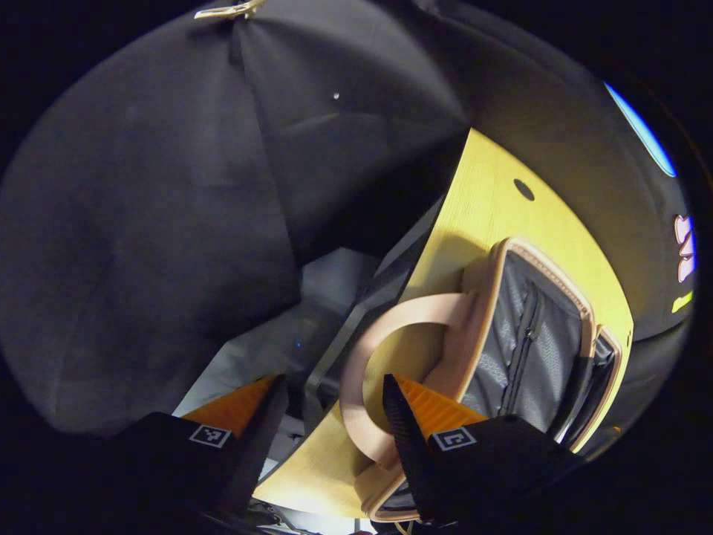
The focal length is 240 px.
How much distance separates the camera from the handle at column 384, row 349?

18.5 cm

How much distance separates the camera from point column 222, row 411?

7.5 cm

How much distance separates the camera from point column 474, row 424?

6.5 cm

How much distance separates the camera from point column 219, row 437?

5.1 cm

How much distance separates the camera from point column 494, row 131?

34.1 cm

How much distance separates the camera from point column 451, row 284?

24.3 cm

